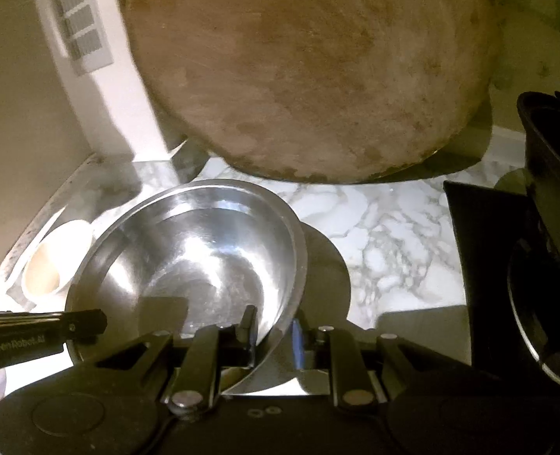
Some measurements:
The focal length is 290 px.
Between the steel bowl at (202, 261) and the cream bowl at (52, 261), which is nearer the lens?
steel bowl

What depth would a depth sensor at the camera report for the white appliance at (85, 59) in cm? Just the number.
26

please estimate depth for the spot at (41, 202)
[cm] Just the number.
30

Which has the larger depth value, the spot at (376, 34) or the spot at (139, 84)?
spot at (139, 84)

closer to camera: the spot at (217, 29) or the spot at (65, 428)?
spot at (65, 428)

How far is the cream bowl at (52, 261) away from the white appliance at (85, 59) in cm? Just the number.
26

